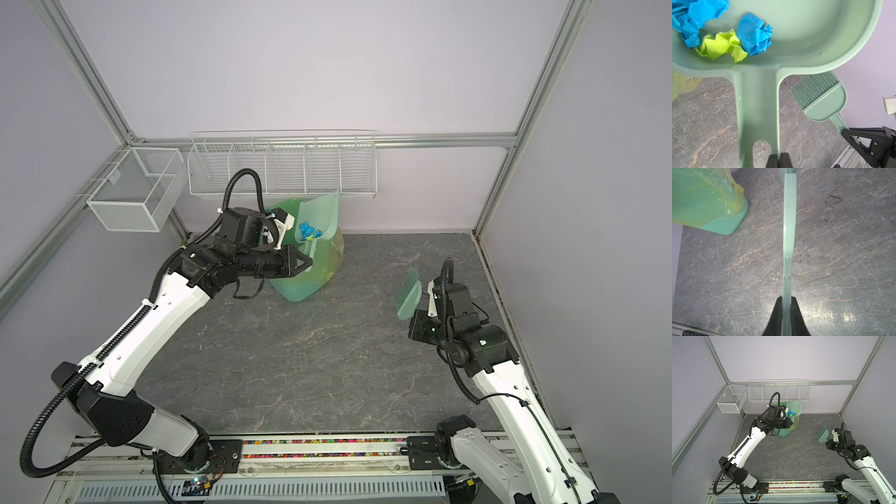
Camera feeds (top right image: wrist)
(1) What's the spacing between the jaw tips and the mint-green dustpan at (801,11)? Measure in centimeters. Roughly is fine. Write numbers in words.
Solution: Eleven centimetres.
